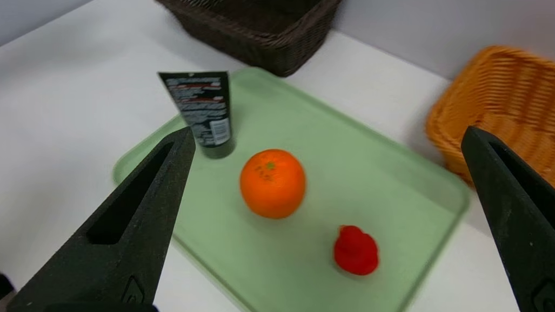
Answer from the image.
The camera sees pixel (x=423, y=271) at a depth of 35.6 cm.
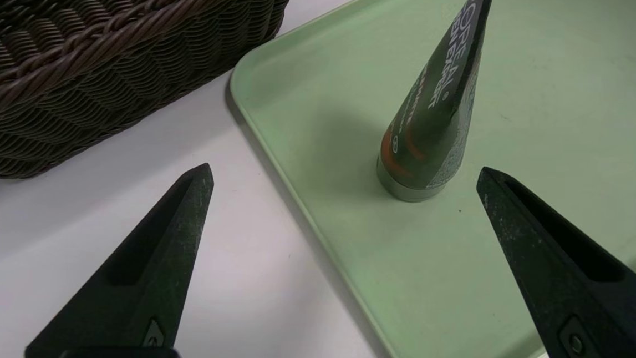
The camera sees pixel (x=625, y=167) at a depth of 23.8 cm.
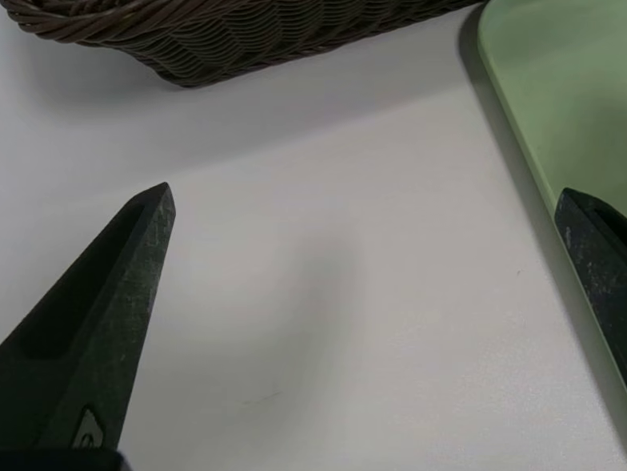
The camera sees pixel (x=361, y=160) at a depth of 26.6 cm.
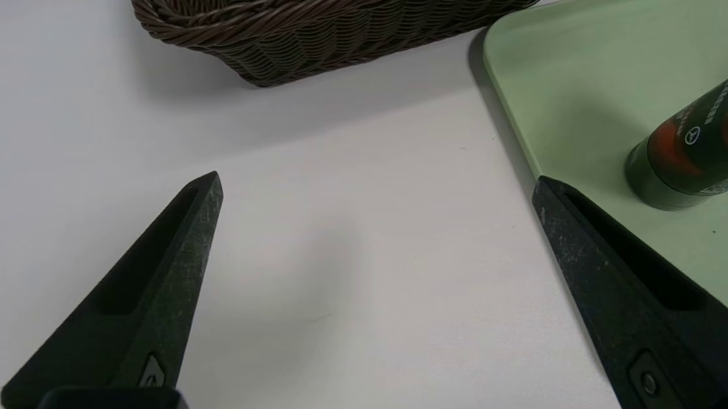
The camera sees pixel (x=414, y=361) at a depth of 23.9 cm.
